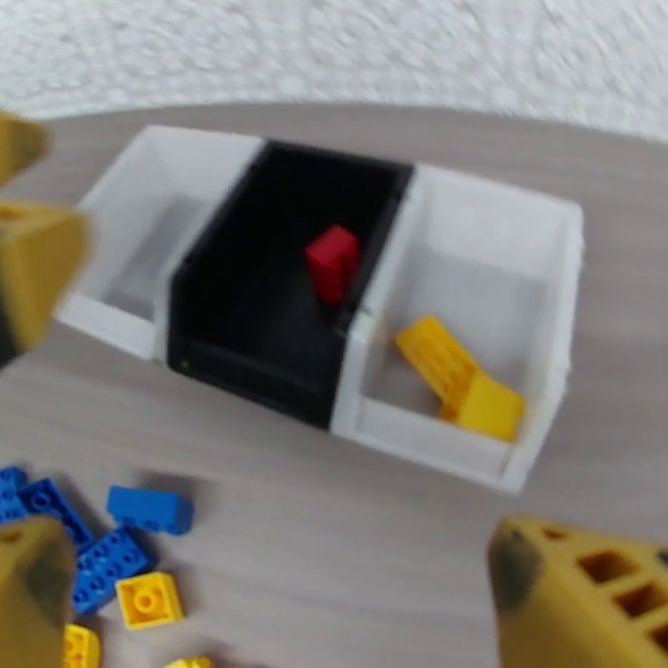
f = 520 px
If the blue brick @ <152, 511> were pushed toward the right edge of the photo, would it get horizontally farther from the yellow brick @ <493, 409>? No.
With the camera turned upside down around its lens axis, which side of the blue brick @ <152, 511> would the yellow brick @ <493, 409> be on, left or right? Left.
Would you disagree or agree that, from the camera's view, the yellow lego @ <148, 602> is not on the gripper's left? Disagree.
